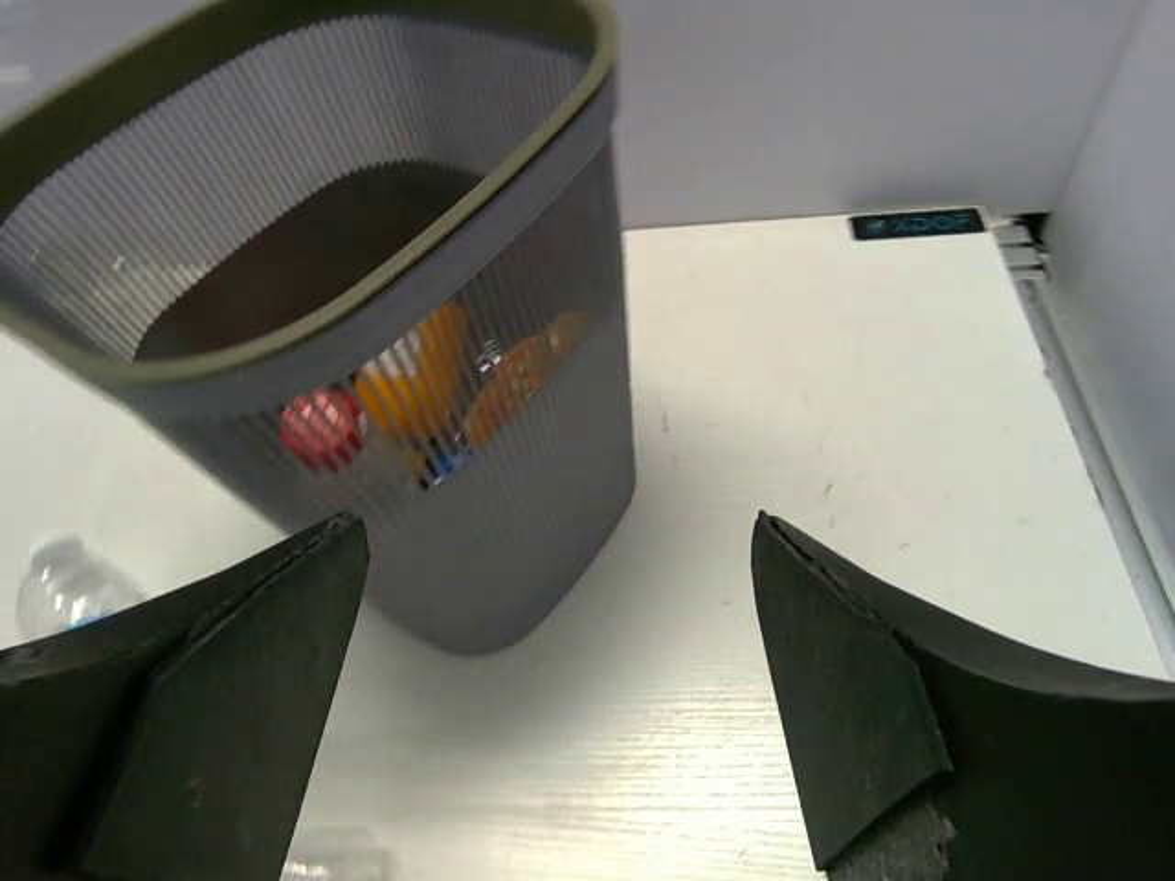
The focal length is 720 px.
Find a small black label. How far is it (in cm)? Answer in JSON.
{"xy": [957, 221], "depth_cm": 61.9}
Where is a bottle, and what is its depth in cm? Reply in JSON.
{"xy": [70, 588], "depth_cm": 47.7}
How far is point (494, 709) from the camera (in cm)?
43.5
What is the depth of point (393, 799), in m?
0.413
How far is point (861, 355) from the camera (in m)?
0.550
